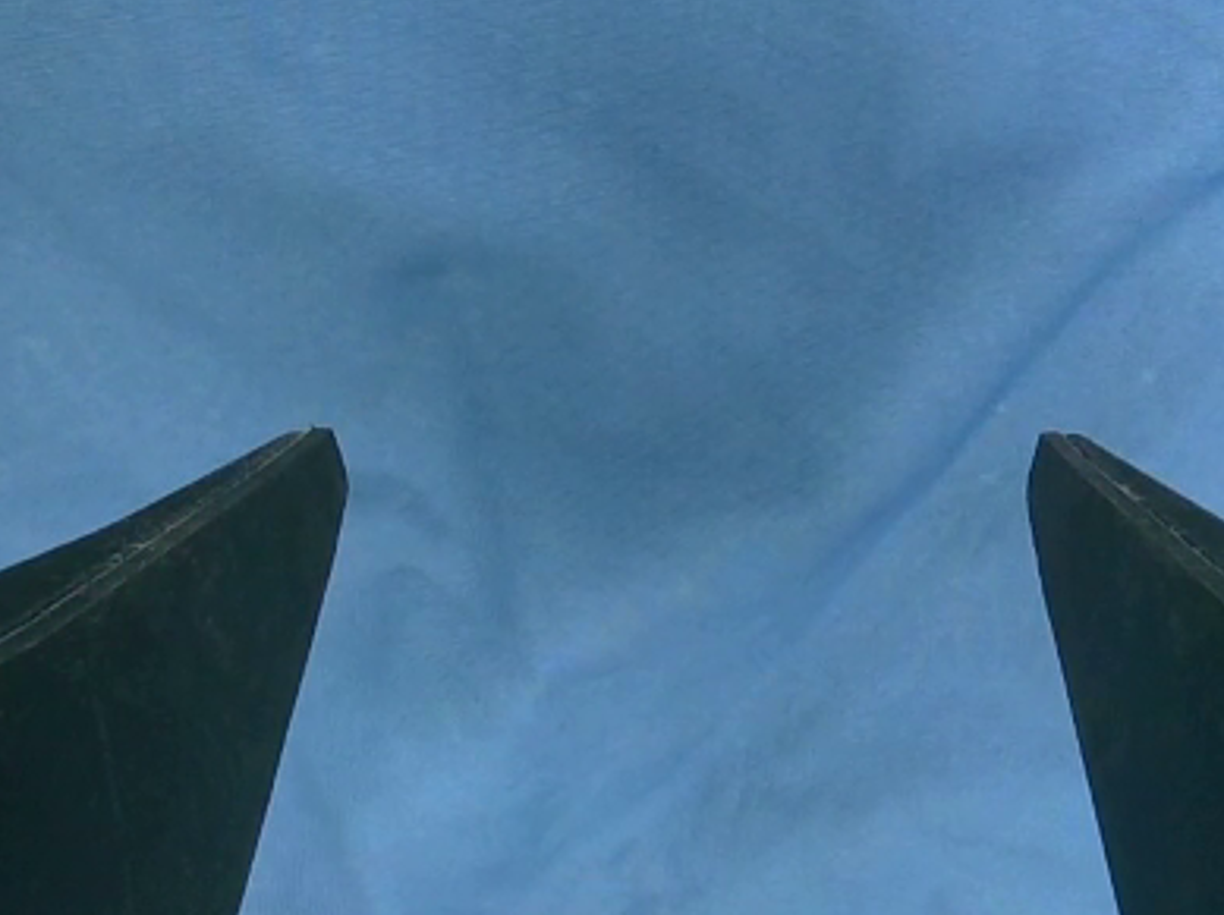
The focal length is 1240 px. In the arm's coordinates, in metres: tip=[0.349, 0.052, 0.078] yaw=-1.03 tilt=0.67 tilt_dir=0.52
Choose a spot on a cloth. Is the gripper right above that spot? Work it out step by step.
Cloth: at (687, 42)
Going straight down, the gripper lands at: (690, 347)
Offset right in the image: about 0.000 m
Offset up in the image: about 0.050 m
Image right, in the arm's axes = (cos(yaw), sin(yaw)) = (cos(-1.03), sin(-1.03)) = (0.515, -0.857)
Image up, in the arm's axes = (-sin(yaw), cos(yaw)) = (0.857, 0.515)
Move = offset right * image right + offset up * image up = 0.000 * (0.515, -0.857) + 0.050 * (0.857, 0.515) = (0.043, 0.026) m
New position = tip + move = (0.349, 0.052) + (0.043, 0.026) = (0.392, 0.078) m
Distance to move = sqrt(0.043^2 + 0.026^2) = 0.050 m
Lined up (within 0.02 m)? 0.050 >= 0.02, so no
